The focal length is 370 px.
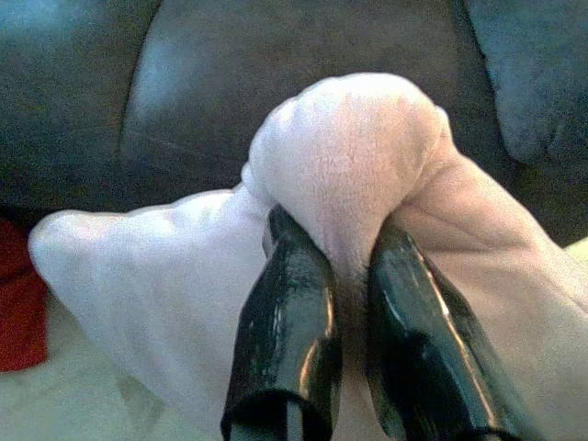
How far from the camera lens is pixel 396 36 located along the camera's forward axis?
0.467 m

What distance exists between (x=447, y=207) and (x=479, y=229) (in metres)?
0.011

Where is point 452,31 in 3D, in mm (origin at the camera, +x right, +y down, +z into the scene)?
(203, -239, 466)

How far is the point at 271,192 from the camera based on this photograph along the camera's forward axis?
0.089m

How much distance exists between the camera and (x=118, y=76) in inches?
20.58

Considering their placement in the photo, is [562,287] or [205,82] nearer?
[562,287]

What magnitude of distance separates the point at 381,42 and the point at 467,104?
5.31 inches

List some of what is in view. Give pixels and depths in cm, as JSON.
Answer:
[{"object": "pink pillow", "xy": [340, 175], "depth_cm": 7.3}]

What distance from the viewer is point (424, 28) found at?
0.472 metres

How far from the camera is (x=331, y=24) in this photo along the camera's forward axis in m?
0.488

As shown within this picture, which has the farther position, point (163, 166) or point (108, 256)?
point (163, 166)

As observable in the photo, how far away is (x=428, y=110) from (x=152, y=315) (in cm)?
11.3

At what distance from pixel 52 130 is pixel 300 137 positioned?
0.565m

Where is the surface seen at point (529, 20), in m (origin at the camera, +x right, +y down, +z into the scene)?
(0.271, -0.228, 0.419)

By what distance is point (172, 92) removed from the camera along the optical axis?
1.621 ft

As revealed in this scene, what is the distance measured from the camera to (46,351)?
2.585 feet

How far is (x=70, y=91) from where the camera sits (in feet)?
1.687

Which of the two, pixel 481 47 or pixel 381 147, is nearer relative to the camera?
pixel 381 147
